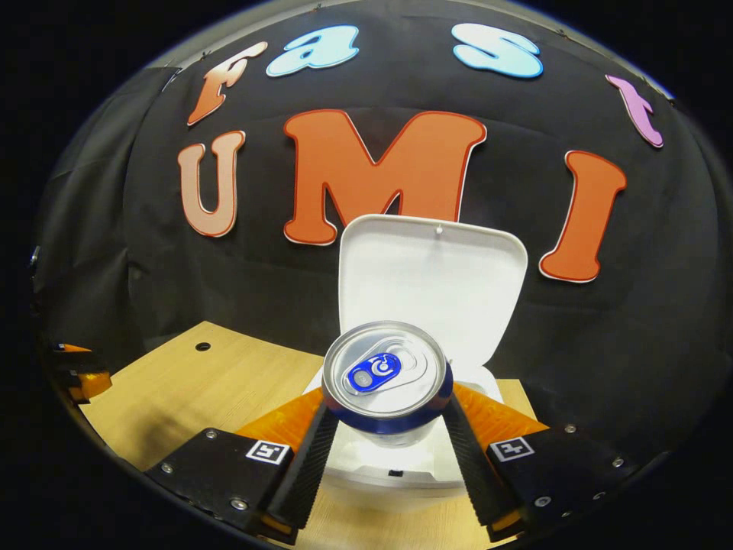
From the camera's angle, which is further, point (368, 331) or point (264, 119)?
point (264, 119)

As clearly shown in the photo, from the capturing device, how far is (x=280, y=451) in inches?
2.47

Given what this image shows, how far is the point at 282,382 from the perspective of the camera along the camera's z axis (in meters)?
0.547

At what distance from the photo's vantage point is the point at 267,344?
705mm

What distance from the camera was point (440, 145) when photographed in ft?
1.029

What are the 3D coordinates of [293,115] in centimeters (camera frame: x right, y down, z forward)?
(-14.0, -32.8, 34.1)

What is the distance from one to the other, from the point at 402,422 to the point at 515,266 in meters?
0.188

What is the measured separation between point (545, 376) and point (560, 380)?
55 millimetres

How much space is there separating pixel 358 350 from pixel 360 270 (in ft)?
0.483

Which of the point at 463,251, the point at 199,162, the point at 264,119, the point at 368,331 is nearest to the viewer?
the point at 368,331

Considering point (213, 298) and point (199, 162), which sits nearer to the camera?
point (199, 162)

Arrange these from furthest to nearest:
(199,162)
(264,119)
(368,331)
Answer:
(199,162) > (264,119) > (368,331)

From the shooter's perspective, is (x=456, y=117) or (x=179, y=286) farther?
(x=179, y=286)

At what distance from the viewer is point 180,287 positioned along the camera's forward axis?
24.24 inches

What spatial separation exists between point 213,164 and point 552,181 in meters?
0.687

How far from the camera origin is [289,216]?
44.6cm

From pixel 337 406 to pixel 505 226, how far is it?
0.391 metres

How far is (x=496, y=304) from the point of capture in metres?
0.219

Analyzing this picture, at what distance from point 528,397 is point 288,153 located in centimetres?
90.1

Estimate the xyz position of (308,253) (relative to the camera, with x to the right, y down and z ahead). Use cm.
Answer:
(-11.5, -4.8, 47.7)

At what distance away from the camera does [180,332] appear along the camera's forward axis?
0.692 m

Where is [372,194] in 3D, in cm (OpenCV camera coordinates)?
(0.8, -15.0, 38.1)

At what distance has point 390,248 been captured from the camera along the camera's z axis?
0.759 feet
